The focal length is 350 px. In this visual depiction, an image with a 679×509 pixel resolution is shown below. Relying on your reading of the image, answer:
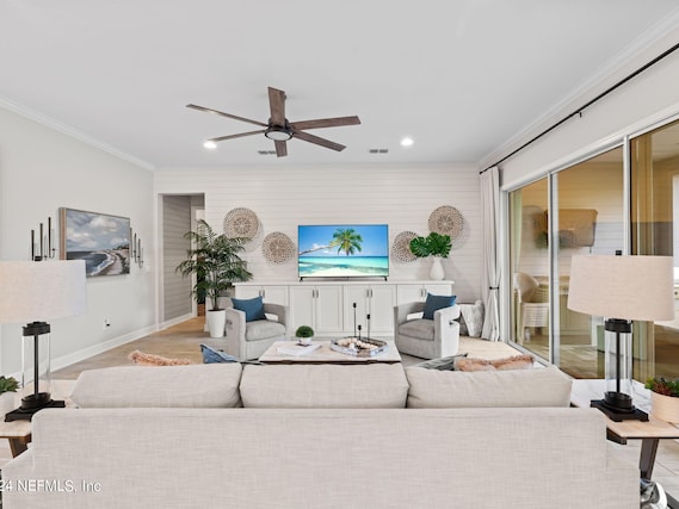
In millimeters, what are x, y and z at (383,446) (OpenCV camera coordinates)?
(159, 684, 1256)

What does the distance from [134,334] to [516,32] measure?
19.6ft

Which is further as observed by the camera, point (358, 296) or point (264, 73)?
point (358, 296)

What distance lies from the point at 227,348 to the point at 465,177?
4381 mm

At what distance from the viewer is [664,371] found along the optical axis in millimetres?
2360

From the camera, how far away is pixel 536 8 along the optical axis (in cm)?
210

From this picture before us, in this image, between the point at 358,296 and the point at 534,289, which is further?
the point at 358,296

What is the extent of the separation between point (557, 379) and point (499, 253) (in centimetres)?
397

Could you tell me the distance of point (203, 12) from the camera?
2178mm

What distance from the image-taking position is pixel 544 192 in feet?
13.1

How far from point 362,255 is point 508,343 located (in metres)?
2.47

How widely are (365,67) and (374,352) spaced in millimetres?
2392

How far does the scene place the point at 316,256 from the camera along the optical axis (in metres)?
5.64

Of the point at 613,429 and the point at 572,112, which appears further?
the point at 572,112

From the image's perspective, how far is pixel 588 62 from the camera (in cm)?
267

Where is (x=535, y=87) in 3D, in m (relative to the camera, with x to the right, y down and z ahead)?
(1.75, -1.49, 3.11)

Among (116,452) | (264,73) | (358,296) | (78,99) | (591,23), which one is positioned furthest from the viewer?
(358,296)

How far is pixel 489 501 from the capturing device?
123 centimetres

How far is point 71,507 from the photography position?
1.31 metres

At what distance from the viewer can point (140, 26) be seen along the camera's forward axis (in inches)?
91.7

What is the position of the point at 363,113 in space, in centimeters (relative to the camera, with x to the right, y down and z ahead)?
(26, -147, 370)

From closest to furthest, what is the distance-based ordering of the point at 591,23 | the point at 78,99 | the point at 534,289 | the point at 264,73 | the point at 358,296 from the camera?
the point at 591,23 → the point at 264,73 → the point at 78,99 → the point at 534,289 → the point at 358,296

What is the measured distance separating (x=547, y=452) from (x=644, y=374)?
6.36ft
